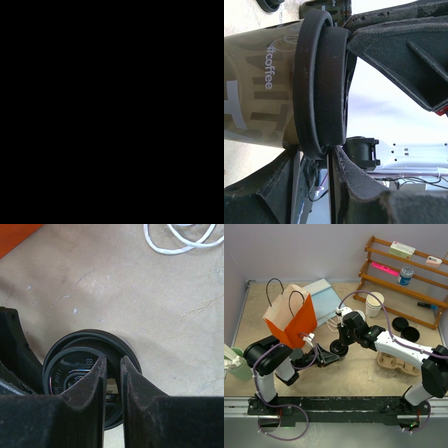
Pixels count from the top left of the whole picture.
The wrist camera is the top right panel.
What's the lateral misalignment of the black cup at (x=230, y=98) relative to the jaws?
4.1 cm left.
To get my fingers lined up with the lid at (x=319, y=84), which way and how far do I move sideways?
0.6 cm right.
